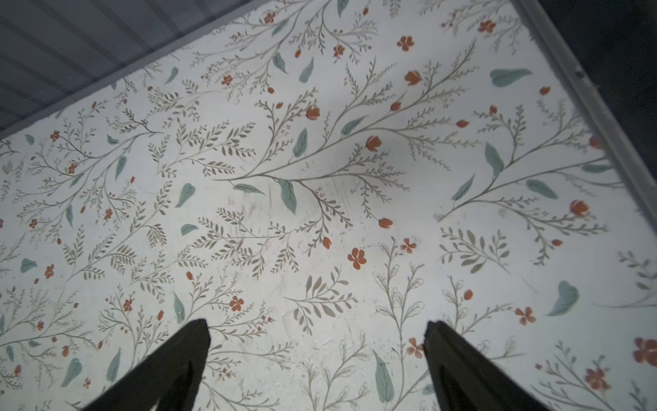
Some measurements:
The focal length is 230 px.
i need the depth for the surface at (455, 78)
(in millimeters)
Along the camera's viewing axis, the surface at (455, 78) is 226 mm out.
i need the depth for the surface at (59, 212)
(in millimeters)
Along the camera's viewing axis, the surface at (59, 212) is 321 mm out.
i need the depth for the surface at (395, 240)
(in millimeters)
Along the camera's viewing axis, the surface at (395, 240) is 214 mm out.
i need the depth for the surface at (583, 100)
(in millimeters)
Along the camera's viewing axis, the surface at (583, 100) is 198 mm out.
i need the depth for the surface at (283, 151)
(in millimeters)
Along the camera's viewing axis, the surface at (283, 151) is 255 mm out.
i need the depth for the surface at (326, 106)
(in millimeters)
Along the camera's viewing axis, the surface at (326, 106) is 252 mm out.
Can you tell how far the surface at (311, 52) is from the camera (millimeters)?
The surface at (311, 52) is at a depth of 275 mm.
Determine the distance from the surface at (326, 106) to the surface at (311, 52). (in millimeters)
Taking depth into account, the surface at (326, 106) and the surface at (311, 52) are 75 mm apart.
